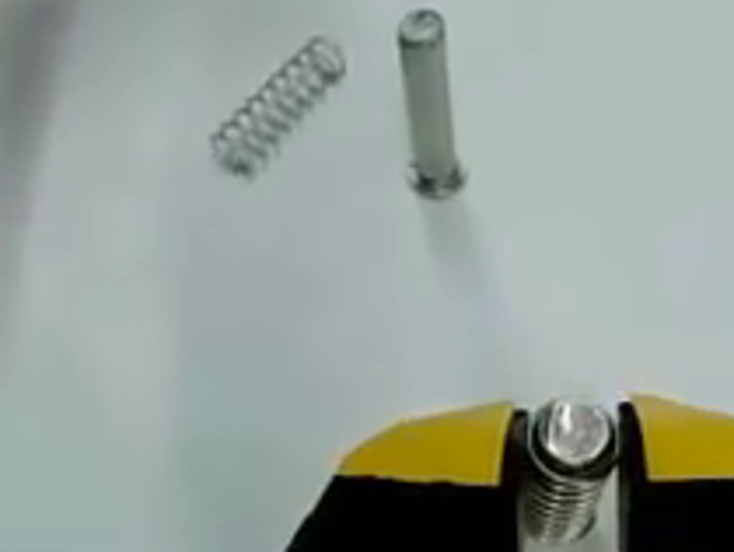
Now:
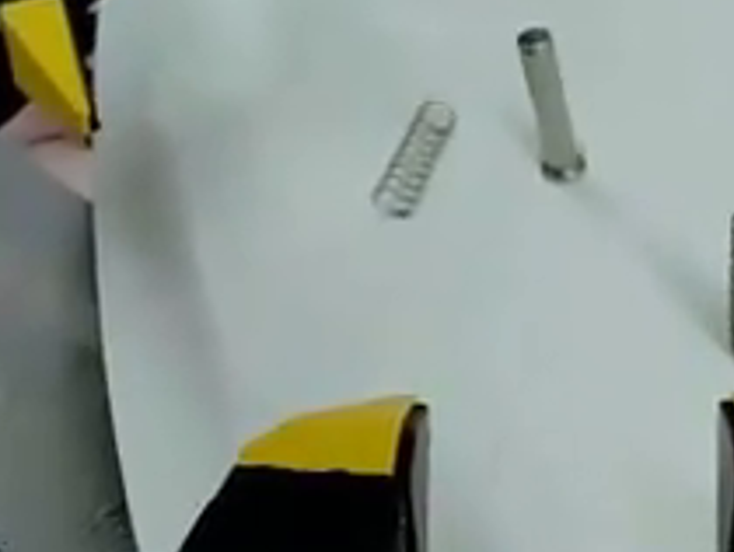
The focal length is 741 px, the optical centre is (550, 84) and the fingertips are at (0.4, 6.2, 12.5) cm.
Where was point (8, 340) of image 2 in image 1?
out of view
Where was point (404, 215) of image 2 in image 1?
[243, 170]
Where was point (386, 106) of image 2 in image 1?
[278, 26]
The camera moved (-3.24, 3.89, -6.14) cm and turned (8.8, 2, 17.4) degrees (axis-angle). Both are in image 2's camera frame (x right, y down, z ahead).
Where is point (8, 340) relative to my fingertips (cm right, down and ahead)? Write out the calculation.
In image 1: out of view, so can't triangulate
Depth ≈ 20.8 cm
Right of the camera ≈ -20.1 cm
Down from the camera ≈ 9.5 cm
Offset = (right, down, depth) - fingertips = (-20.1, 9.5, 20.8) - (0.4, 6.2, 12.5) = (-20.5, 3.3, 8.3) cm
Between the fingers? no
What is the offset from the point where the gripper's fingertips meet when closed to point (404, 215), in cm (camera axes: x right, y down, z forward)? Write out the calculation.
In image 1: (243, 170)
Lens distortion: noticeable, but triangulation still works here
Without the rotation = (243, 170) rotated by (-8.8, -2, -17.4) degrees = (259, 387)
Disparity in y = 387 - 215 = 172 px
Pixels from centre = 387 - 84 = 303 px
Depth = (focal length * move down - pixels from centre * move ahead) / disparity = (741 * 3.89 - 303 * (-6.14)) / 172 = (2882.49 - (-1860.42)) / 172 = 4742.91 / 172 = 27.6 cm
Right of the camera ≈ -5.6 cm
Down from the camera ≈ 5.0 cm
Offset = (right, down, depth) - fingertips = (-5.6, 5.0, 27.6) - (0.4, 6.2, 12.5) = (-6.0, -1.2, 15.1) cm
Between the fingers? no
